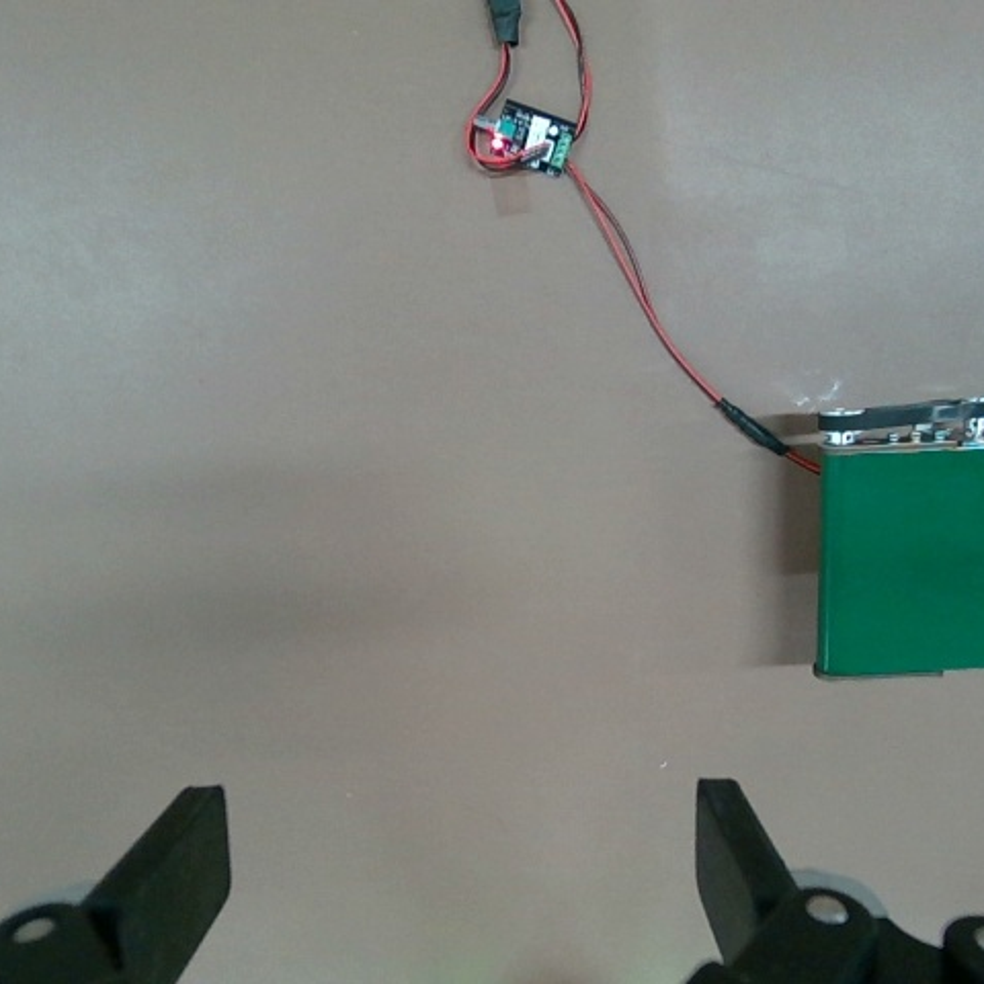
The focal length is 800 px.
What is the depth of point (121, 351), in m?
0.56
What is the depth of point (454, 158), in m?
0.53
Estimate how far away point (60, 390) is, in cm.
56.4
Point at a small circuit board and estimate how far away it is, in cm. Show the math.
Location: (525, 128)
Edges: (496, 126), (569, 152)
Size in the image = √((569 − 496)² + (152 − 126)²) = 77 px
Physical size ≈ 5.0 cm
Depth = focal length × physical size ÷ size in the image = 800 × 5.0 ÷ 77 = 51.9 cm
